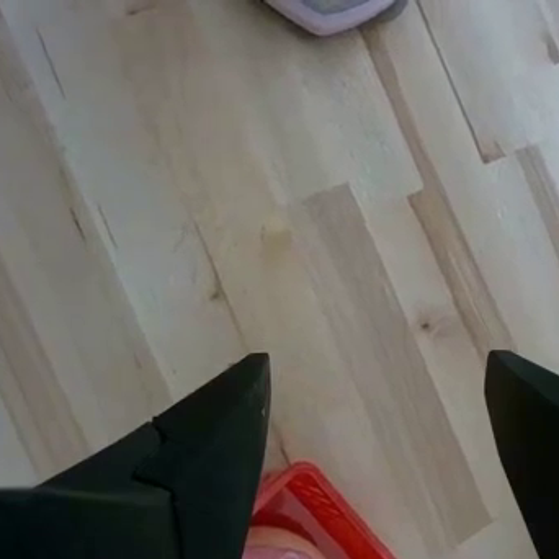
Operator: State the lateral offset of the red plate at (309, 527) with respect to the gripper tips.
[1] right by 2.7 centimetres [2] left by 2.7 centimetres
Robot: [2]
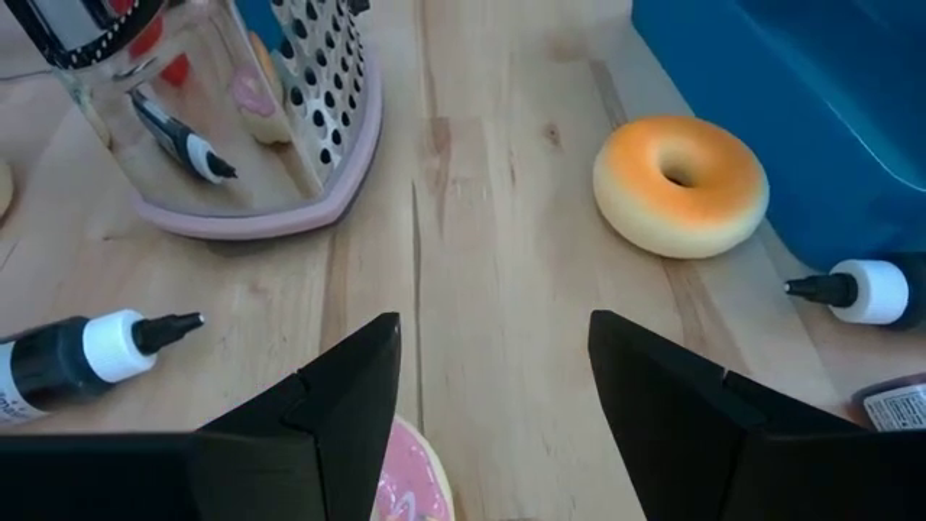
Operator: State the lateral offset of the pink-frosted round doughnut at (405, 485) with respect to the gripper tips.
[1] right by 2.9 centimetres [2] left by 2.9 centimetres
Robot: [2]
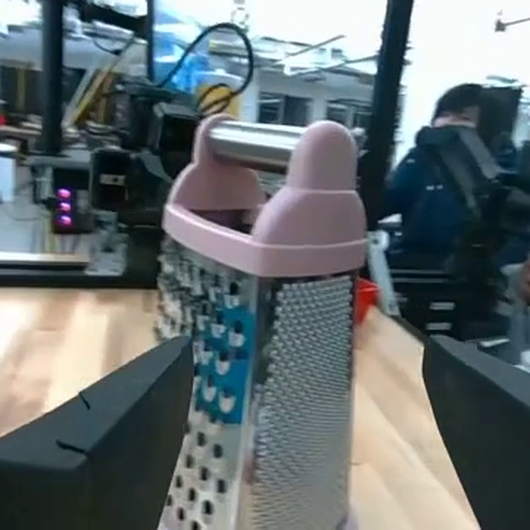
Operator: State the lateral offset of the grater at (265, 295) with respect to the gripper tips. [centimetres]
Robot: Left by 1.2 centimetres.
